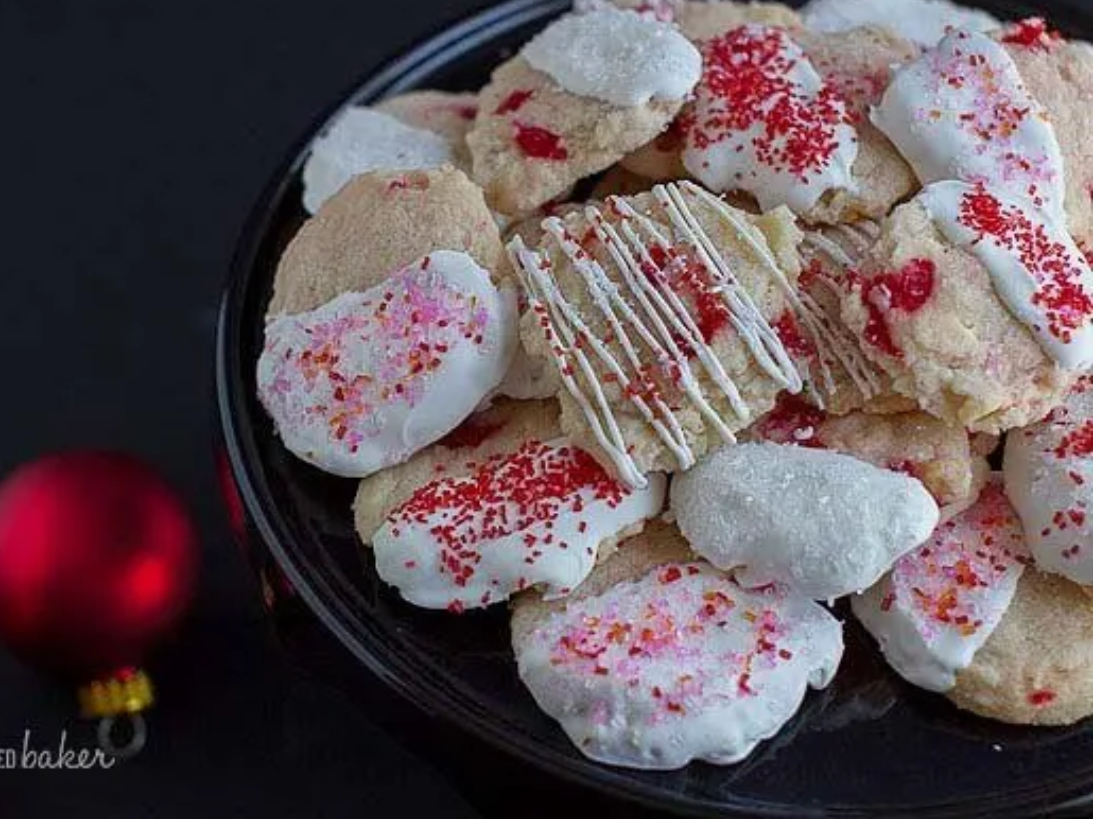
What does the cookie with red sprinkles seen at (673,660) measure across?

about 6.3 cm

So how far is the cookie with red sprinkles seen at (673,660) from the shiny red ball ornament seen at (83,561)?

about 15.8 cm

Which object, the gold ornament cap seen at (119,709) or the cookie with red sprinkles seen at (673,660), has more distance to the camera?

the gold ornament cap

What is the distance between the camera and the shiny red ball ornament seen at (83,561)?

about 66.5 cm

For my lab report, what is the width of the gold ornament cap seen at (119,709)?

about 1.7 cm

